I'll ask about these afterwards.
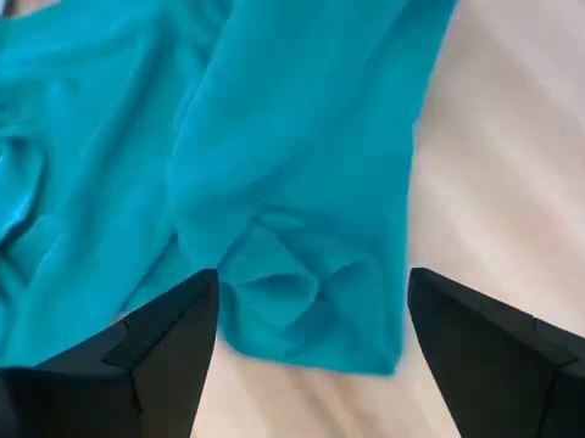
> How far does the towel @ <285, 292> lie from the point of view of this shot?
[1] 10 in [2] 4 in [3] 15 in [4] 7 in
1
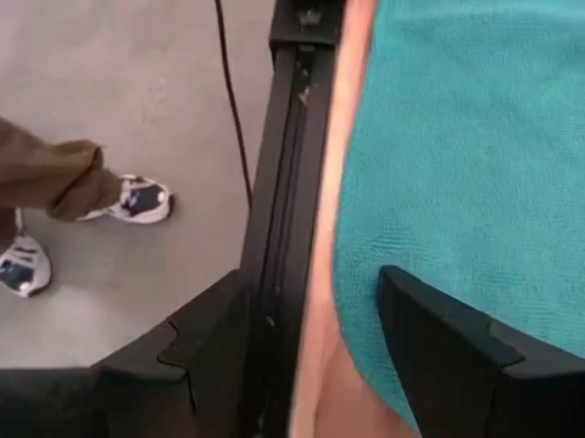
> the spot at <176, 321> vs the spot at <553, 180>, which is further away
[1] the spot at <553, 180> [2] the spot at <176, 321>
1
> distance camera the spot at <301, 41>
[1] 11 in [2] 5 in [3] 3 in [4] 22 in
2
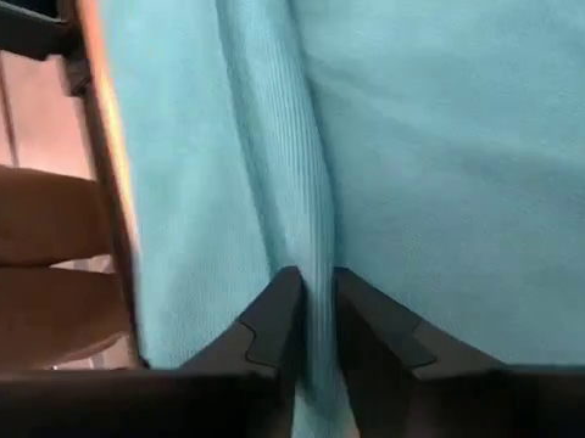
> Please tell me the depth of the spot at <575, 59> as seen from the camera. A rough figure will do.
3 in
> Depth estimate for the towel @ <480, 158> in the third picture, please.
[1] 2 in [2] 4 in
2
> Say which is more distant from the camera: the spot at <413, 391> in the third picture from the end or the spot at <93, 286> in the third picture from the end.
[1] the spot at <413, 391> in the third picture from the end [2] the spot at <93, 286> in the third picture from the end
2
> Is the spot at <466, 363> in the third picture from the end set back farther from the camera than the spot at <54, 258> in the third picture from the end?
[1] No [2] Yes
1
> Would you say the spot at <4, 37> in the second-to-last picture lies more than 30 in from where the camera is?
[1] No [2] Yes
2
